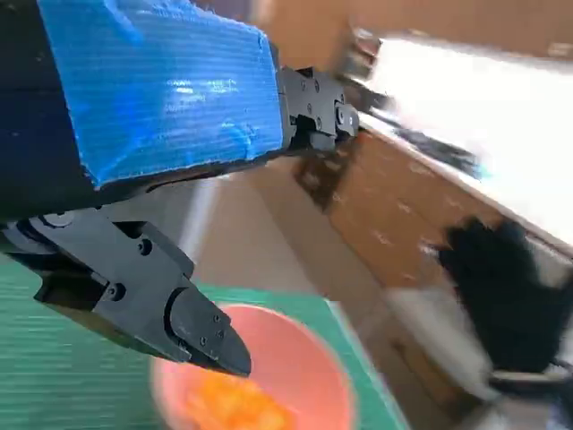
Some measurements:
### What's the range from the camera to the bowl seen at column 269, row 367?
0.43 metres.

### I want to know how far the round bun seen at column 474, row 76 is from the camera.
I can't tell, because I don't see any round bun.

